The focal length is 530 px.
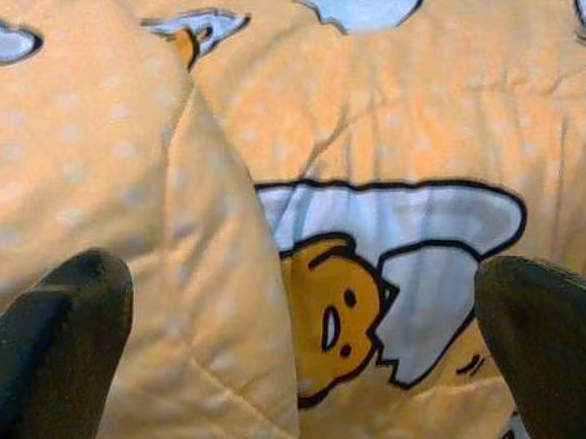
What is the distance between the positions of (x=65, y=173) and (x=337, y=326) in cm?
18.7

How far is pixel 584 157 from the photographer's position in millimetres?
378

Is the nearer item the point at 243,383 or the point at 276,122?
the point at 243,383

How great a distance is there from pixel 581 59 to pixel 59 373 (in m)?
0.475

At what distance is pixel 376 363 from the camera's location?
0.354 meters

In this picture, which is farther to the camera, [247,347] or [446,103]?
[446,103]

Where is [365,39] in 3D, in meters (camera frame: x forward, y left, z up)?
(0.437, -0.059, 0.147)

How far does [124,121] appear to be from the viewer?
0.286m

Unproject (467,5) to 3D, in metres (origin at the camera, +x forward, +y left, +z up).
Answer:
(0.499, -0.161, 0.198)

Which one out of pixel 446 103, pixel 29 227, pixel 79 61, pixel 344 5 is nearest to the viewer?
pixel 29 227

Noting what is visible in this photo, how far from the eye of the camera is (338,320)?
337 millimetres

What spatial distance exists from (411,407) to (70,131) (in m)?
0.304

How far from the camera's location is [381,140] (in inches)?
13.90

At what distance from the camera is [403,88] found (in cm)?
38.8

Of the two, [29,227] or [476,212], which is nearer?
[29,227]

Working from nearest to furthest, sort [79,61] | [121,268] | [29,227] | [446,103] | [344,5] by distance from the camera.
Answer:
[121,268]
[29,227]
[79,61]
[446,103]
[344,5]

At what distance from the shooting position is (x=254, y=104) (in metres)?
0.358

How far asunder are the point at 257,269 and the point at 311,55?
208mm

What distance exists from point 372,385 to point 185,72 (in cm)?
24.1

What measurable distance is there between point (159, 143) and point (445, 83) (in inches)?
8.88

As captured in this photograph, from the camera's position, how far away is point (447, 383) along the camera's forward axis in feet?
1.299

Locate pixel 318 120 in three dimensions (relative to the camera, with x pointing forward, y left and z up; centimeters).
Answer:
(35.4, -1.7, 6.6)

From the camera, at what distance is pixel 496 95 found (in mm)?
393
